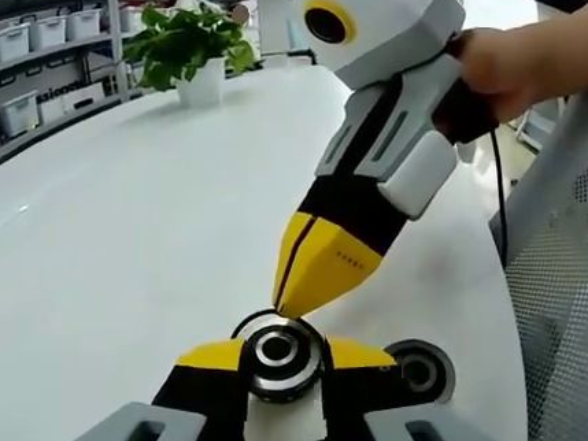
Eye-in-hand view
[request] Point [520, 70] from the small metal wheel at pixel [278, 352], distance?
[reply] 19.0 cm
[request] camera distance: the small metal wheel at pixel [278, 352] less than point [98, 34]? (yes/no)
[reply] Yes
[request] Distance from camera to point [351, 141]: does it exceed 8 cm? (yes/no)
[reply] Yes
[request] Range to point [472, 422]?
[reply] 9.5 cm
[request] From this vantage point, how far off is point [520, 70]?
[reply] 10.3 cm
